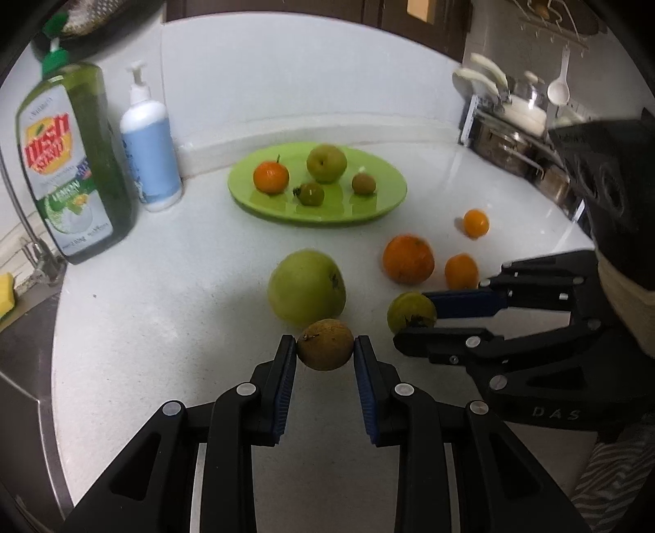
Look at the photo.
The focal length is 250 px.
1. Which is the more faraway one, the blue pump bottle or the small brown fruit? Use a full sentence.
Between the blue pump bottle and the small brown fruit, the object deeper in the scene is the blue pump bottle.
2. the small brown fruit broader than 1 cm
yes
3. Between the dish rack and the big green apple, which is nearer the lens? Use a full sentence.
Of the two, the big green apple and the dish rack, the one nearest the camera is the big green apple.
